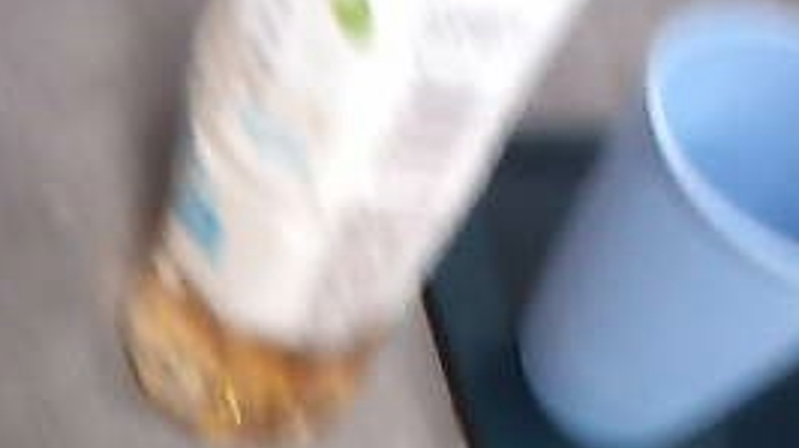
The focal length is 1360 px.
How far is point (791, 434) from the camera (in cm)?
44.0
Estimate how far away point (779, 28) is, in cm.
34.6
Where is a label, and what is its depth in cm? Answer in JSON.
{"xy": [367, 61], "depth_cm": 25.1}
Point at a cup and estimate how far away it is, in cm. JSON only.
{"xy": [767, 196], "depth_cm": 38.2}
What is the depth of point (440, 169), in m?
0.281
